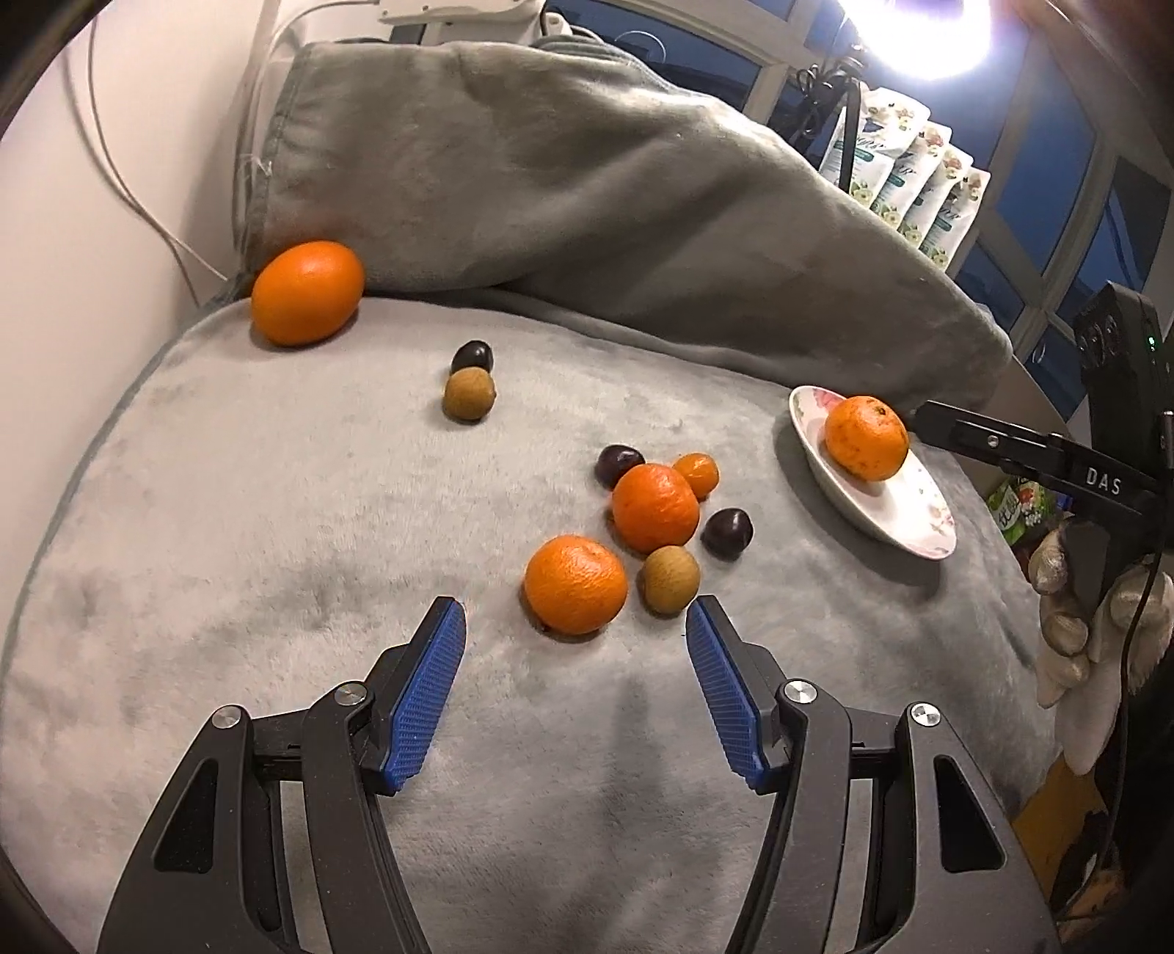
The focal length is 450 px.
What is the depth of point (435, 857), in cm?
9.3
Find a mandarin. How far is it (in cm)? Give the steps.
Location: (577, 593)
Endpoints: (537, 623), (610, 549)
Size in the image = √((610 − 537)² + (623 − 549)²) = 104 px
True size ≈ 3.8 cm
Distance = focal length × true size / size in the image = 450 × 3.8 / 104 = 16.4 cm
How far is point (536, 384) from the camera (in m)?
0.26
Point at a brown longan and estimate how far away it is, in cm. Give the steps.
Location: (668, 578)
Endpoints: (644, 604), (692, 556)
Size in the image = √((692 − 644)² + (604 − 556)²) = 68 px
True size ≈ 2.8 cm
Distance = focal length × true size / size in the image = 450 × 2.8 / 68 = 18.5 cm
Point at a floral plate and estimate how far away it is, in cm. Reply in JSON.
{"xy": [909, 514], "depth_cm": 29.5}
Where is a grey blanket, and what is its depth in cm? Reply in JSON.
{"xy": [294, 529], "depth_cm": 15.3}
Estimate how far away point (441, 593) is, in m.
0.16
